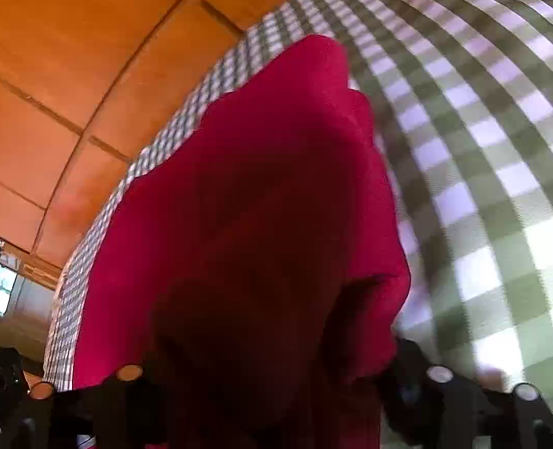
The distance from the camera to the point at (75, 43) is 38.4 cm.
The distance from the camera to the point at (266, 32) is 35.4 cm.
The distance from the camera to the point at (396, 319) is 11.9 cm.
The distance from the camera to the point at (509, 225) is 9.5 cm.
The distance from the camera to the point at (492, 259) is 9.5 cm.
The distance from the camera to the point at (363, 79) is 19.2 cm.
